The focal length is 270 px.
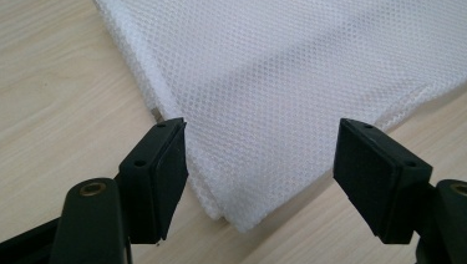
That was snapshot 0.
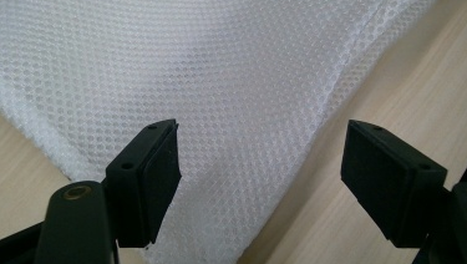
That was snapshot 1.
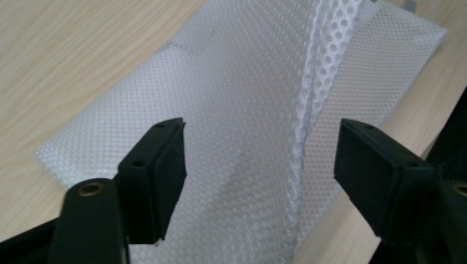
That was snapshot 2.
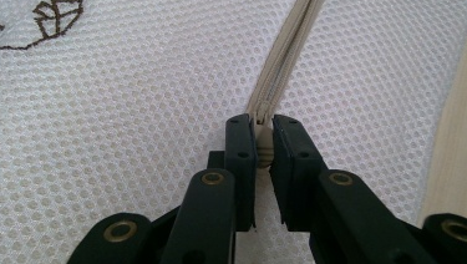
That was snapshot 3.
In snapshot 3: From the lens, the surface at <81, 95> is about 116 millimetres away.
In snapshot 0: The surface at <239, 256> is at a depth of 165 millimetres.
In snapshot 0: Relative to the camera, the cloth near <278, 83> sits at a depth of 199 millimetres.
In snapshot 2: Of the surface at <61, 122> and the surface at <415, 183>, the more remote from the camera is the surface at <61, 122>.
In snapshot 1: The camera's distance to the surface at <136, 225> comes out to 73 millimetres.
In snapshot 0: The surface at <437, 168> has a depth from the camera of 181 millimetres.
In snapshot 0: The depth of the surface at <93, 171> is 180 millimetres.
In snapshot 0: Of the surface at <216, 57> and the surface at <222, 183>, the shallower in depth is the surface at <222, 183>.
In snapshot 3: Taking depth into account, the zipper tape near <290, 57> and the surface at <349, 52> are 29 millimetres apart.
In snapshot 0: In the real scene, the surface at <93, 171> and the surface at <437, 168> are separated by 234 millimetres, point to point.
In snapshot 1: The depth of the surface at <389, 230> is 75 millimetres.
